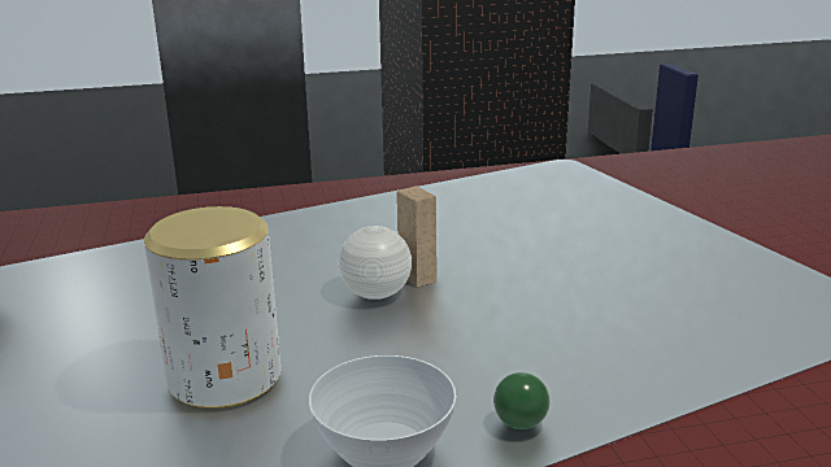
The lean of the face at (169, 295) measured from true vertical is 0°.
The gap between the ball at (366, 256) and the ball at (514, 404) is 0.148 m.
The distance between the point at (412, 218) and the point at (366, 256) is 0.053 m.
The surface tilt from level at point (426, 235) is 90°.
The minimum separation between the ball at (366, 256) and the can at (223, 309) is 0.085 m.
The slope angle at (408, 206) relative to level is 89°.
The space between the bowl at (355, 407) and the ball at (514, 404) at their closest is 0.030 m.
